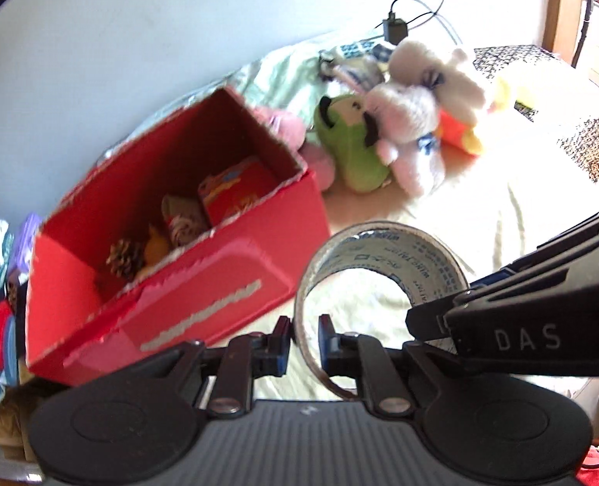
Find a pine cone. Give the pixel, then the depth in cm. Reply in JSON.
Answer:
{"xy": [126, 258], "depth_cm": 31.6}

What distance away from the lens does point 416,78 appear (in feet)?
0.80

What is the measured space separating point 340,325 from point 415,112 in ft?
0.66

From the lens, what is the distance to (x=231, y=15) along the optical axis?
47.3 centimetres

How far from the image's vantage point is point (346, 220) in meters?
0.29

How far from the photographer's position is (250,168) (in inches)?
11.92

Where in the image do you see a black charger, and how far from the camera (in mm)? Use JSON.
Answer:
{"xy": [395, 28], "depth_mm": 378}

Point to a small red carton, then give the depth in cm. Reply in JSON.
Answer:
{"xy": [233, 194], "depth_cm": 28.8}

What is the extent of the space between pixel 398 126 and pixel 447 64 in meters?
0.09

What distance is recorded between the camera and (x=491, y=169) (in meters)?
0.28

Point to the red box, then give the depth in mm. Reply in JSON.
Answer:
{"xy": [209, 272], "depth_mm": 197}

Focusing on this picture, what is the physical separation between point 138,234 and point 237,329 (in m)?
0.21

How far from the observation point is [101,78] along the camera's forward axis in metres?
0.45

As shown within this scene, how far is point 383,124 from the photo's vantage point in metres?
0.24

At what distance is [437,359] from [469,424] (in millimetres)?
32

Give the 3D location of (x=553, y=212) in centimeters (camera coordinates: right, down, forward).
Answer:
(28.6, -3.8, 23.1)

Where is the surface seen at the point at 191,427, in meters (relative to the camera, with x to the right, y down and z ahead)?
(-0.023, 0.039, 0.049)

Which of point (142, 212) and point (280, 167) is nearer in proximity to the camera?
point (280, 167)

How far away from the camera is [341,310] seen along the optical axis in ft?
0.81

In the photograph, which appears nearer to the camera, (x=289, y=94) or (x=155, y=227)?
(x=155, y=227)

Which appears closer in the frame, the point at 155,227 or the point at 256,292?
the point at 256,292

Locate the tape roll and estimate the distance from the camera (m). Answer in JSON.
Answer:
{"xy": [382, 269], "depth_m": 0.157}
